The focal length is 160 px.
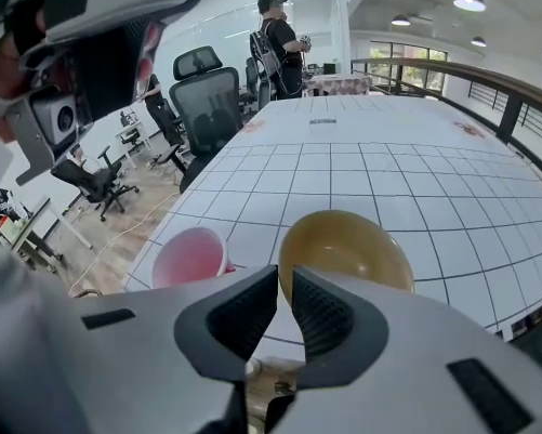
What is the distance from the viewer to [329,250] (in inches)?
5.83

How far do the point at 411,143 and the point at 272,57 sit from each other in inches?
60.17

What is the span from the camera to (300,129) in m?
0.455

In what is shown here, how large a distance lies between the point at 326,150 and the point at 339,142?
0.186ft

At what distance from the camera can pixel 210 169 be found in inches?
15.63

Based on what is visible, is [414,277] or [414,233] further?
[414,233]

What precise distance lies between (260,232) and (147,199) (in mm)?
2317

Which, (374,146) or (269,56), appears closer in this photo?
(374,146)

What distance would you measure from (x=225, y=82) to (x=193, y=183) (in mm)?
1013

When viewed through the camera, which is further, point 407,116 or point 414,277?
point 407,116

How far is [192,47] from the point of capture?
249.0 cm

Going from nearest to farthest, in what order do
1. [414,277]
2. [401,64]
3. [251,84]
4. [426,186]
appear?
[414,277] < [426,186] < [401,64] < [251,84]

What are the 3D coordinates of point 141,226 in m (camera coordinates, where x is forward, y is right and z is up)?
(1.557, -1.398, -0.149)

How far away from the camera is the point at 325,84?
4.281 feet

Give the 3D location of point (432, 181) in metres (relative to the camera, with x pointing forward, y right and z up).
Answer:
(0.218, 0.297, 0.054)

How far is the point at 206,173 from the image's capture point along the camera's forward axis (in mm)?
388

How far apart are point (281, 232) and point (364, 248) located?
4.58 inches

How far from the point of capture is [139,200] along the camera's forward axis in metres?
1.934

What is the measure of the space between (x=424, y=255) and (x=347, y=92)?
1.863 metres

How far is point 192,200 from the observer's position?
324 mm

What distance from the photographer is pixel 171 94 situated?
2.972ft

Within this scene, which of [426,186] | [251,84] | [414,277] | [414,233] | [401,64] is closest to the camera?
[414,277]

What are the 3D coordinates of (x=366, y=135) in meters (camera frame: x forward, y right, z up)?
(0.362, 0.256, 0.212)
